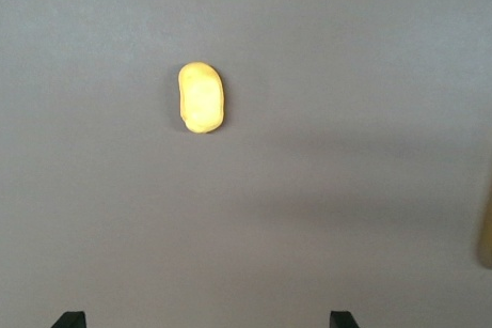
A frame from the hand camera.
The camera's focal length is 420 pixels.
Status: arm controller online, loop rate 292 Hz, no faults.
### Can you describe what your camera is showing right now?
I see a plain grey surface with a small, rounded yellow object on it, part of a tan object at the right edge, and my dark gripper tips at the bottom.

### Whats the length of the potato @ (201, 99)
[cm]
About 9.0 cm.

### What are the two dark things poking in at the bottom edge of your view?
My gripper's fingertips

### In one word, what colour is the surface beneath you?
Grey

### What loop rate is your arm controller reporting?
292 Hz

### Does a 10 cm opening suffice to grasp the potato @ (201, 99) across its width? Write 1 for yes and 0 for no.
1

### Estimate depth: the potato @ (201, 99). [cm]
Estimated at 52.6 cm.

